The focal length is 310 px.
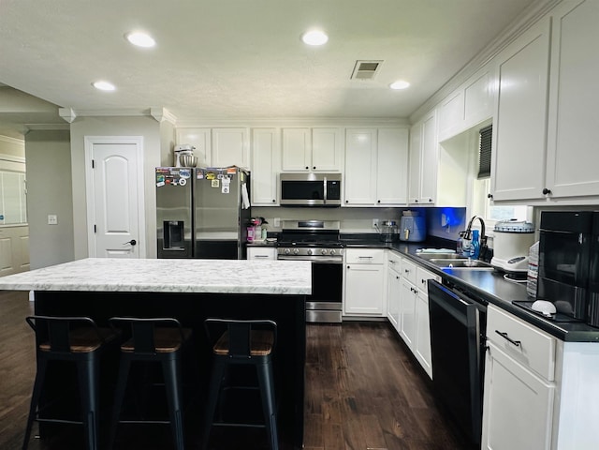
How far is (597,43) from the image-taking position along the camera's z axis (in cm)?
127

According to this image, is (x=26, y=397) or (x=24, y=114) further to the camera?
(x=24, y=114)

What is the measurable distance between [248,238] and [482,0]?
306 centimetres

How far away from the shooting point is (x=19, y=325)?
348 cm

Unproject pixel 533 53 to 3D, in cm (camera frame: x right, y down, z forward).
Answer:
(124, -91, 166)

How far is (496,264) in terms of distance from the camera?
1.99 m

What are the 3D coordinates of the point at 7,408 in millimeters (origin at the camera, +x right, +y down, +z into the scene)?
(-1933, 1209, 2062)

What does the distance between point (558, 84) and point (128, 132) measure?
12.9 feet

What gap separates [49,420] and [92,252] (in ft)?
8.36

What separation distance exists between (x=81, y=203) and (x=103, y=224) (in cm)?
36

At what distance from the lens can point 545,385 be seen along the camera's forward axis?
1164mm

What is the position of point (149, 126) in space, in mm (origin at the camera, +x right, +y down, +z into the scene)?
(-1765, -1160, 3668)

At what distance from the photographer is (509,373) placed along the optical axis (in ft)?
4.51

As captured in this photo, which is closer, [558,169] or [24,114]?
[558,169]

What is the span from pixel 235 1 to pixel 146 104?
221 centimetres

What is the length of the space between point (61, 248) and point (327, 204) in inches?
149

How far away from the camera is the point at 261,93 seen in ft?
10.0

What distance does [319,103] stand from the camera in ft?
11.0

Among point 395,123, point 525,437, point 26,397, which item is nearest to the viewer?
point 525,437

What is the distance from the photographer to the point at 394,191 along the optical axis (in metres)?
3.92

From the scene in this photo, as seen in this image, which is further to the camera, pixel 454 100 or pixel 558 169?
pixel 454 100

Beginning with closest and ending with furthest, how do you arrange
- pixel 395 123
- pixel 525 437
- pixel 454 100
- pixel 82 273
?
pixel 525 437 → pixel 82 273 → pixel 454 100 → pixel 395 123

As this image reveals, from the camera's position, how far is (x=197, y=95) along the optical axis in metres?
3.12
